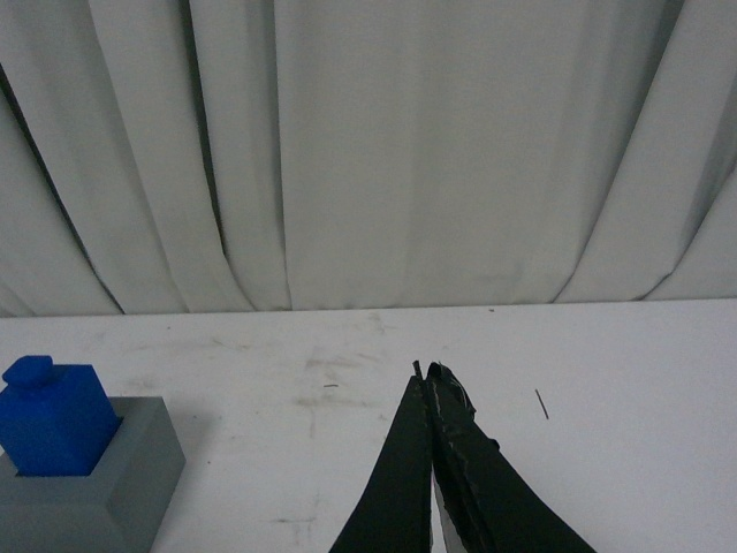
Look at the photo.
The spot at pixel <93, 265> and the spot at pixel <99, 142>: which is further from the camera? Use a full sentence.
Of the spot at pixel <93, 265> and the spot at pixel <99, 142>, the more remote from the camera is the spot at pixel <93, 265>.

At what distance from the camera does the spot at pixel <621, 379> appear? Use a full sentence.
From the viewpoint of this photo, the spot at pixel <621, 379> is 476 mm away.

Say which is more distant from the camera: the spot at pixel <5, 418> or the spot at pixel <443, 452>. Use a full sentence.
Of the pair the spot at pixel <5, 418> and the spot at pixel <443, 452>, the one farther out is the spot at pixel <5, 418>.

